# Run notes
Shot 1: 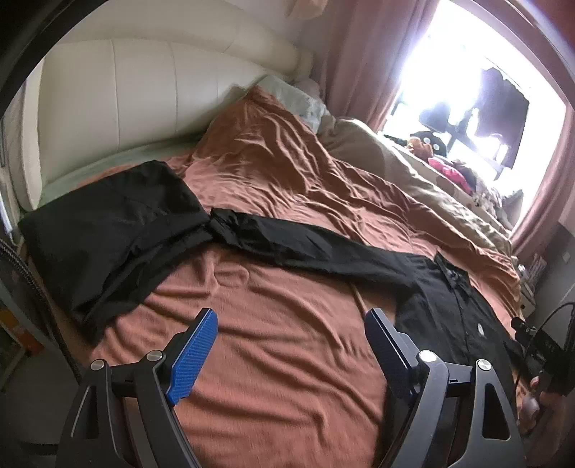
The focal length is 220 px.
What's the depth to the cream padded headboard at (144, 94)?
Maybe 16.3 in.
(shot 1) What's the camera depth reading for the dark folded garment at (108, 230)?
9.0 in or so.
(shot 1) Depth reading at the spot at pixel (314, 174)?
Approximately 28.5 in.
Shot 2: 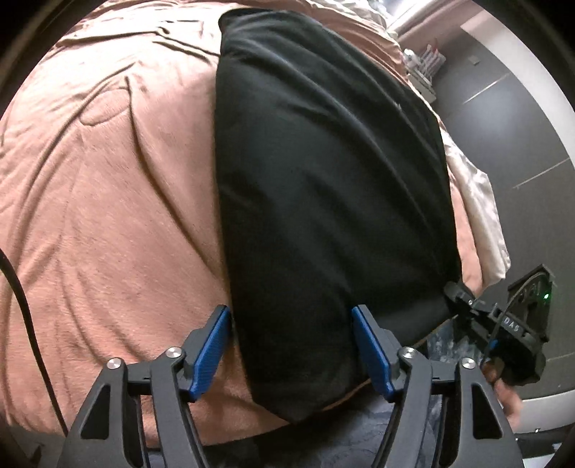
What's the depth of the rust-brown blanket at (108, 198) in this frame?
4.2 in, roughly.
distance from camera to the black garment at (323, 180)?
It's about 5.0 in away.
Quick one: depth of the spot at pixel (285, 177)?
It's 4.8 in away.
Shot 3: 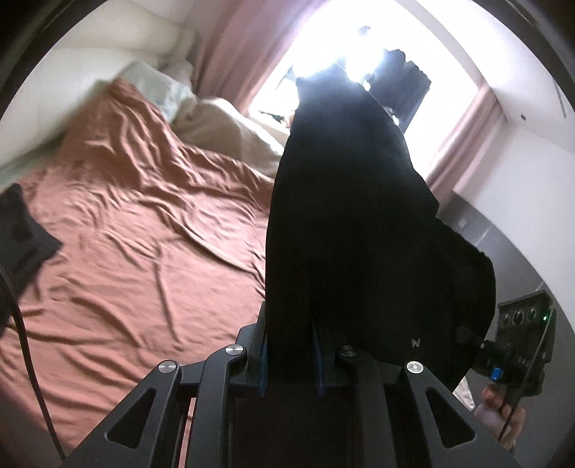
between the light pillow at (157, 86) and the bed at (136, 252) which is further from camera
The light pillow is the more distant one.
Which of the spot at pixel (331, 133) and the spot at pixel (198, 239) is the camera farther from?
The spot at pixel (198, 239).
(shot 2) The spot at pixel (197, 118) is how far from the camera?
6.0 in.
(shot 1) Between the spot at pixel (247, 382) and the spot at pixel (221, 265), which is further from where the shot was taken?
I think the spot at pixel (221, 265).
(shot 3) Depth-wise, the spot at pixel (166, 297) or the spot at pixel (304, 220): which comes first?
Looks like the spot at pixel (304, 220).
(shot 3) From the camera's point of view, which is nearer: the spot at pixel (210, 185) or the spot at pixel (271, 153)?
The spot at pixel (210, 185) is closer to the camera.
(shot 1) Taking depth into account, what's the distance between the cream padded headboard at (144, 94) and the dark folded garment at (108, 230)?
approx 19.3 in
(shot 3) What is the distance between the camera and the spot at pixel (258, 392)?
Around 2.4 in.
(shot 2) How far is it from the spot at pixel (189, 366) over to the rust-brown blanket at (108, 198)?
4.6 in
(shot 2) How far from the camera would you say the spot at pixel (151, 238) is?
Approximately 4.5 in.
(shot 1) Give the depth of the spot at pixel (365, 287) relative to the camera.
I'd say 16.1 in.
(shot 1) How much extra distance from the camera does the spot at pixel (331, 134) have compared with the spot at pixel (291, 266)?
Roughly 23.4 in.
